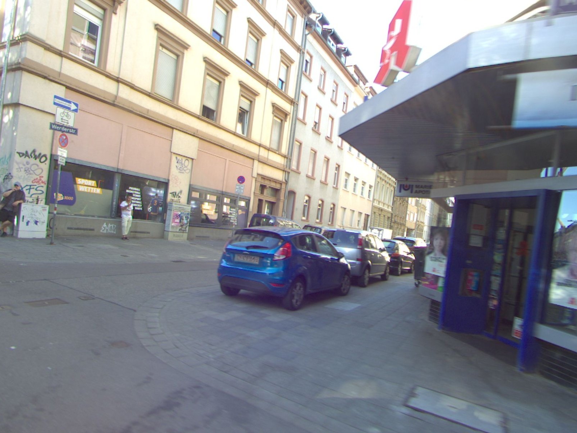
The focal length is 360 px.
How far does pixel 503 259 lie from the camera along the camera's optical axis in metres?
6.04

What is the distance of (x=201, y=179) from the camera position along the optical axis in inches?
700

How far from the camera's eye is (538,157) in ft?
19.4

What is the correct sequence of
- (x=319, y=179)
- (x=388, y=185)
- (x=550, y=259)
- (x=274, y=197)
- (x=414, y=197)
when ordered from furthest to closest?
(x=388, y=185), (x=319, y=179), (x=274, y=197), (x=414, y=197), (x=550, y=259)

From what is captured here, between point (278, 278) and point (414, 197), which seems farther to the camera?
point (414, 197)

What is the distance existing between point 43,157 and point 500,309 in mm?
13147

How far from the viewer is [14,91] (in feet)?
35.4

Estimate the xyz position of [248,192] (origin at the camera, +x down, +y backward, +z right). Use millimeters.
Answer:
(-1381, -21261, -2417)

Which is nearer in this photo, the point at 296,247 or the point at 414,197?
the point at 296,247

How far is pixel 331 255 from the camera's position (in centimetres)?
797

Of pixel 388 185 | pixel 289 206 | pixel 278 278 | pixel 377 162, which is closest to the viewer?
pixel 278 278

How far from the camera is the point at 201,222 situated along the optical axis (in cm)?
1808

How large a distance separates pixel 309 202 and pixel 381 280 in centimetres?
1661

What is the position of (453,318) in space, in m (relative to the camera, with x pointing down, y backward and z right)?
(1.64, -5.97, 2.74)

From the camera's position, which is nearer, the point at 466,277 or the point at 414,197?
the point at 466,277

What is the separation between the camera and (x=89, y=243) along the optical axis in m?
11.7

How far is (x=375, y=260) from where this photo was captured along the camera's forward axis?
36.3 feet

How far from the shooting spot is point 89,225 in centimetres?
1292

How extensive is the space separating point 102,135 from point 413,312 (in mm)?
12072

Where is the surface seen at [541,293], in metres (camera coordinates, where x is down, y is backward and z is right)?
(0.92, -4.50, 3.14)

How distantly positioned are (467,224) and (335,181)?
27.6 metres

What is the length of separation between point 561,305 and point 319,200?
25.9 meters

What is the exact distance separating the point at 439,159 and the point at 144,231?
40.2 feet
